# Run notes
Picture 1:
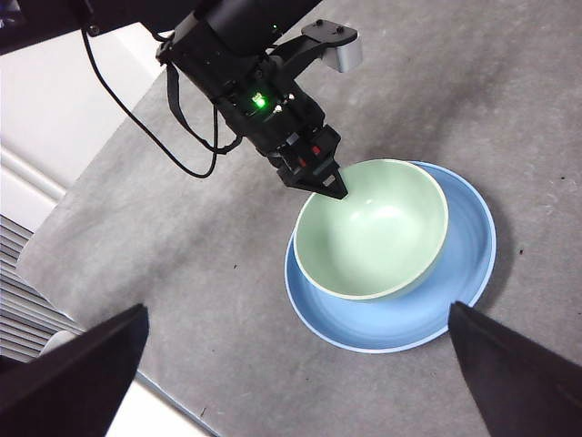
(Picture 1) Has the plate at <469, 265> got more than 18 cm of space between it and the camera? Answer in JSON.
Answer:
{"result": true}
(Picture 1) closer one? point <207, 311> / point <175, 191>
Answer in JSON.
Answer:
{"result": "point <207, 311>"}
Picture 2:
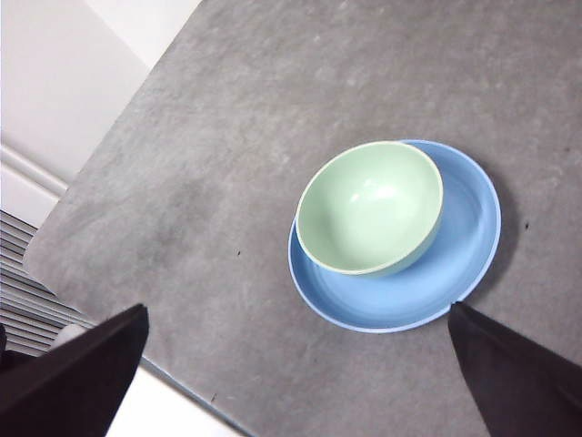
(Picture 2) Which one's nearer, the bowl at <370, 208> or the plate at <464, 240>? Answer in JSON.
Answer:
{"result": "plate"}
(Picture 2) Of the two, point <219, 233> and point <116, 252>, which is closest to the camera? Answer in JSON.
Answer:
{"result": "point <219, 233>"}
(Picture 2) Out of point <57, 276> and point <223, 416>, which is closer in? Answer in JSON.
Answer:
{"result": "point <223, 416>"}
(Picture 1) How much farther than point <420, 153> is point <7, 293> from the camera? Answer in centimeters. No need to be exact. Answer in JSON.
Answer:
{"result_cm": 81}
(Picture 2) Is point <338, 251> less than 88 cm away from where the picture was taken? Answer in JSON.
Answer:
{"result": true}
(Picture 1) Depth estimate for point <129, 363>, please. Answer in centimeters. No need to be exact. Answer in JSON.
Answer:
{"result_cm": 11}
